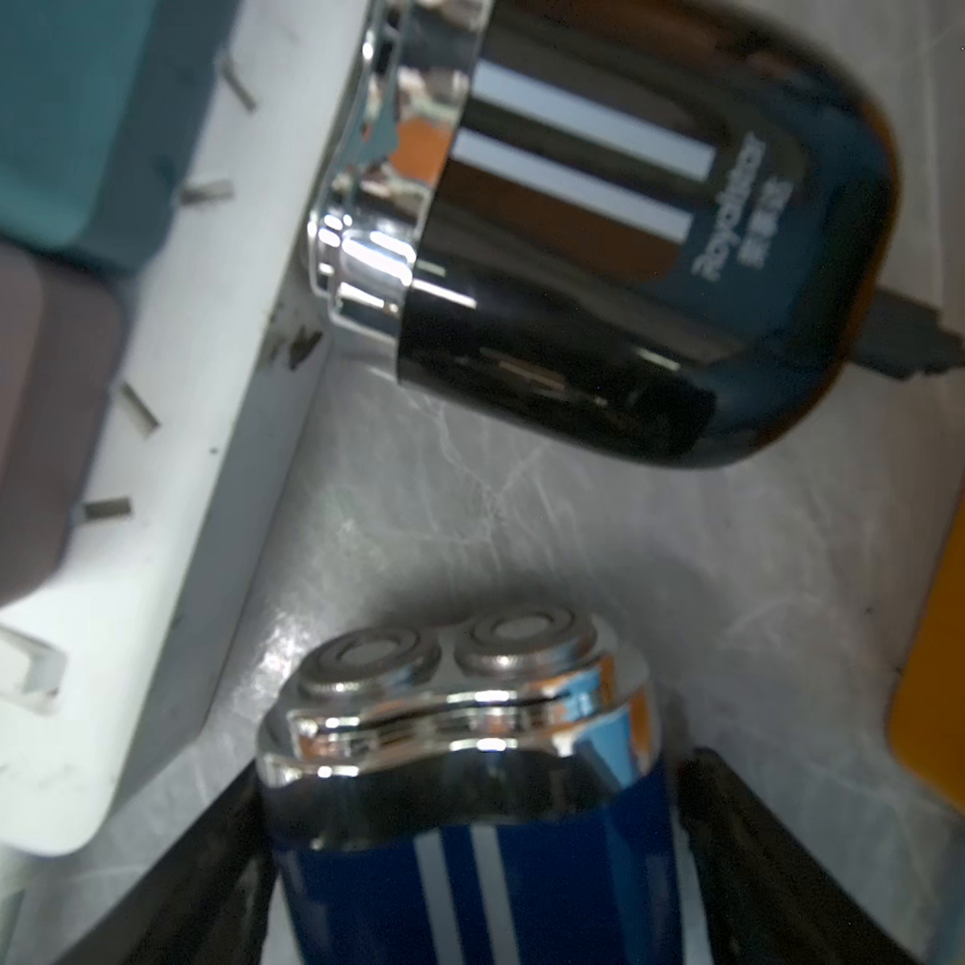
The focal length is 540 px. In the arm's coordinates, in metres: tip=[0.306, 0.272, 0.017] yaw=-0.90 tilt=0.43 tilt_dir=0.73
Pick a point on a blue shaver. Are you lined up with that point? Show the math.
Blue shaver: at (481, 877)
Going straight down, the gripper lands at: (488, 780)
Error right in the image ≈ 0.000 m
Error up in the image ≈ 0.004 m
Image right, in the arm's axes = (cos(yaw), sin(yaw)) = (cos(-0.90), sin(-0.90)) = (0.622, -0.783)
Image up, in the arm's axes = (-sin(yaw), cos(yaw)) = (0.783, 0.622)
Move = error right × image right + error up × image up = 0.000 × (0.622, -0.783) + 0.004 × (0.783, 0.622) = (0.003, 0.002) m
New position = tip + move = (0.306, 0.272) + (0.003, 0.002) = (0.309, 0.274) m
Length of the move = √(0.003² + 0.002²) = 0.004 m
Lined up (within 0.02 m)? 0.004 < 0.02, so yes
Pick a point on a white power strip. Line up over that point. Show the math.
White power strip: at (196, 400)
Going straight down, the gripper lands at: (488, 780)
Error right in the image ≈ -0.040 m
Error up in the image ≈ 0.060 m
Image right, in the arm's axes = (cos(yaw), sin(yaw)) = (cos(-0.90), sin(-0.90)) = (0.622, -0.783)
Image up, in the arm's axes = (-sin(yaw), cos(yaw)) = (0.783, 0.622)
Move = error right × image right + error up × image up = -0.040 × (0.622, -0.783) + 0.060 × (0.783, 0.622) = (0.022, 0.069) m
New position = tip + move = (0.306, 0.272) + (0.022, 0.069) = (0.328, 0.341) m
Length of the move = √(0.022² + 0.069²) = 0.072 m
Lined up before the move (within 0.02 m)? 0.072 ≥ 0.02, so no
